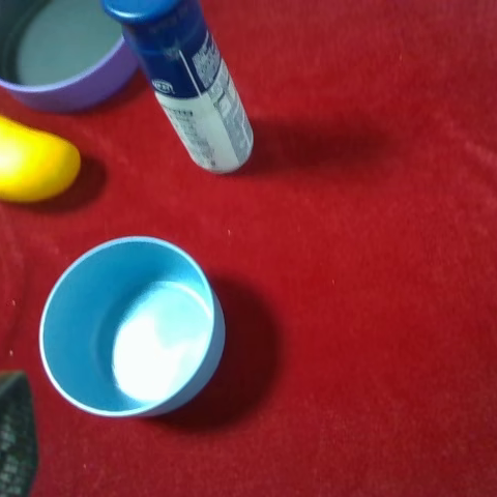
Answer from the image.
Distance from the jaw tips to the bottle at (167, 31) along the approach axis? 0.254m
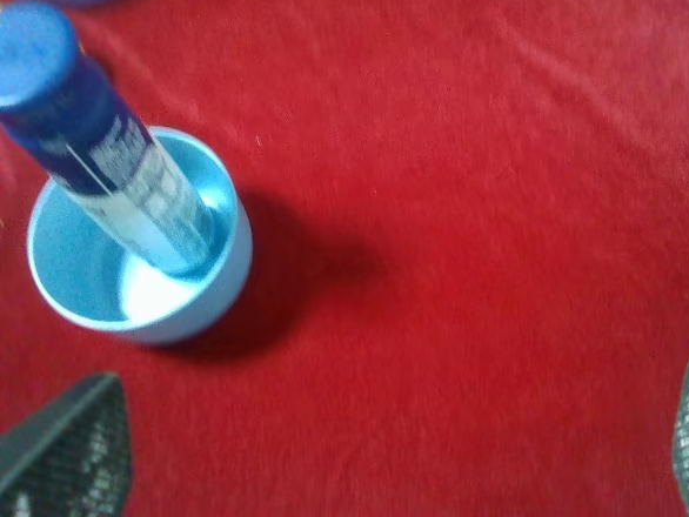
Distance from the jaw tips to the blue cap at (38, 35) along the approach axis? 0.182m
